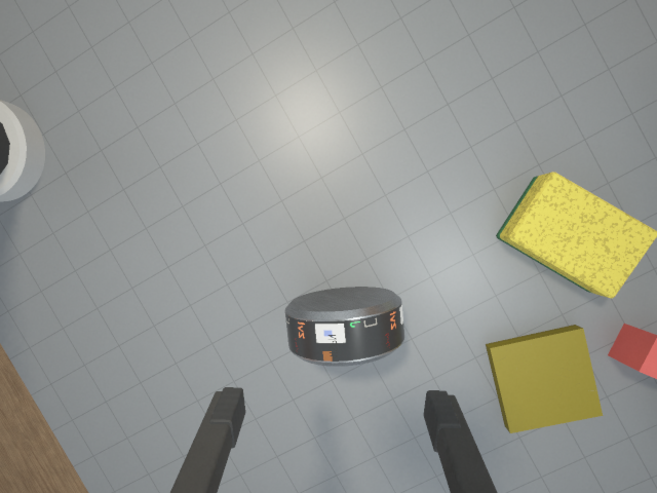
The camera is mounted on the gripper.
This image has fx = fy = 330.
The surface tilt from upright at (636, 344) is 0 degrees.
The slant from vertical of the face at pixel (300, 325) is 50 degrees.
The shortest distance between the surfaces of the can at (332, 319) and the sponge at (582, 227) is 0.10m.
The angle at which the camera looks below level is 84 degrees.
